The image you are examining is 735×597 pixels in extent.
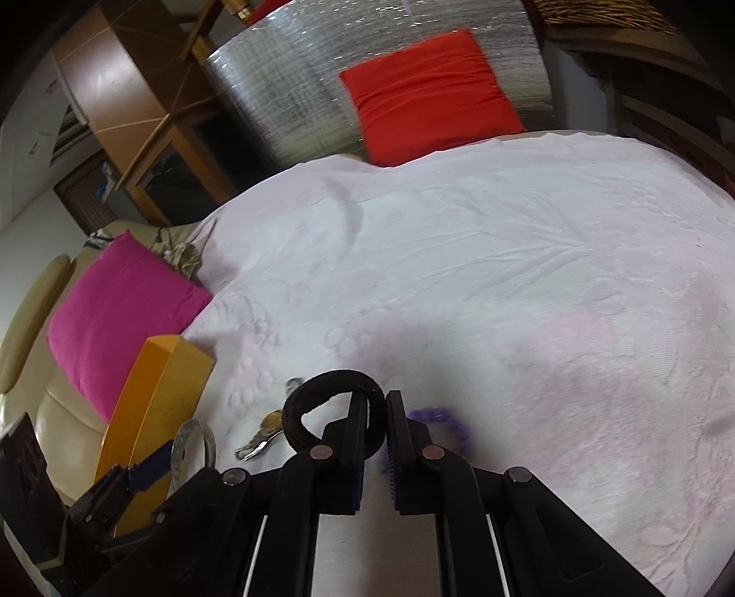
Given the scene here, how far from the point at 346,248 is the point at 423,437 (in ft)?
0.99

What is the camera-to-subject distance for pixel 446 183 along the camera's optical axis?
14.07 inches

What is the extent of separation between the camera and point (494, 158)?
36.1 centimetres

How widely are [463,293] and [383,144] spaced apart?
1.794ft

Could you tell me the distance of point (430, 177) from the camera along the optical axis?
39.2 cm

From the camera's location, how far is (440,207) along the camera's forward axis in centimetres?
32.4

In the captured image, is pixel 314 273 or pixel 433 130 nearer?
pixel 314 273

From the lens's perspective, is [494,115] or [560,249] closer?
[560,249]

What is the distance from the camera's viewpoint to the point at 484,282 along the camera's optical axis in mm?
218

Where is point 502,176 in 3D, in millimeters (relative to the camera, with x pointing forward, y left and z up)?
(315, -176, 199)

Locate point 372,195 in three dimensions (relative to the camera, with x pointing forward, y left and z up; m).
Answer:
(0.430, -0.001, 0.210)

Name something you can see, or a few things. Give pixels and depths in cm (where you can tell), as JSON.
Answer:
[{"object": "watch", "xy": [264, 433], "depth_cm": 23.3}, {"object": "black fabric band", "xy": [316, 390]}, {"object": "purple bracelet", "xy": [441, 420]}]

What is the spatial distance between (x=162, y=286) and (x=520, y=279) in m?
0.61

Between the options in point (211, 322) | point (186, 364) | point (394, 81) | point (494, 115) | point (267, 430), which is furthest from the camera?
point (394, 81)

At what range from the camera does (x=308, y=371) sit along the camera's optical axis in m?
0.25

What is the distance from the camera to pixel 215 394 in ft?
0.96

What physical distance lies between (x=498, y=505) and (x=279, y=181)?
2.156ft

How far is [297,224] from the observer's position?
467 mm
